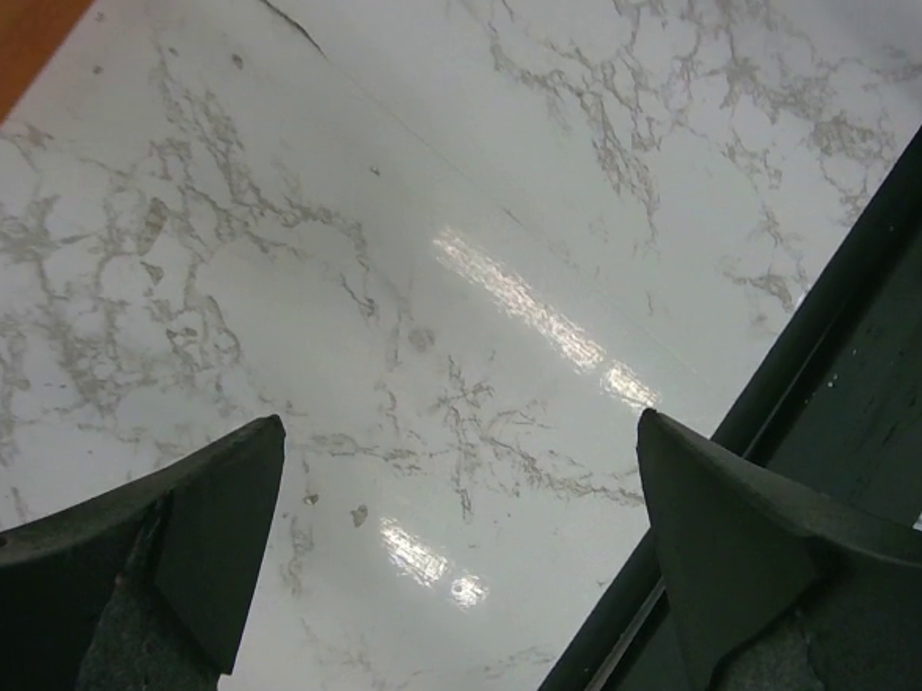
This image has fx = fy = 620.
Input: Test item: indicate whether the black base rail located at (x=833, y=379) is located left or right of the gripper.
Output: right
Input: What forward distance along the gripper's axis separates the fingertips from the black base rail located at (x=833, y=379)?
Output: 5.5 in
